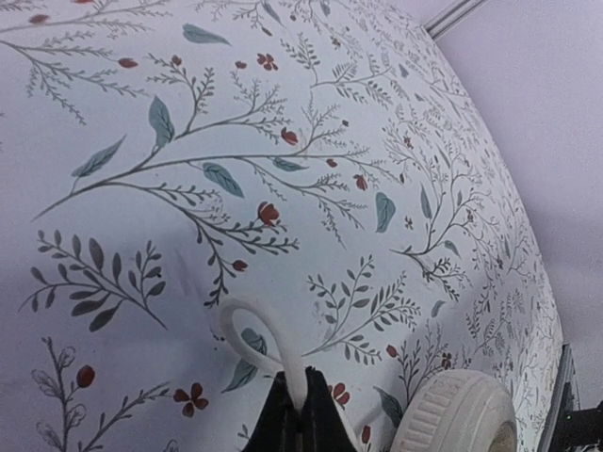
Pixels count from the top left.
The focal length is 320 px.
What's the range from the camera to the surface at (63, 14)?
Approx. 0.115 m.
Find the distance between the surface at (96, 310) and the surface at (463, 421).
Approx. 0.163 m.
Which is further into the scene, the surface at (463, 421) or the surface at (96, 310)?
The surface at (463, 421).
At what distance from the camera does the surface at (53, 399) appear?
Approx. 0.072 m.
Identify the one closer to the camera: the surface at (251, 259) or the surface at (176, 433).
The surface at (176, 433).
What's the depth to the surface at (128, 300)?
Approx. 0.100 m.
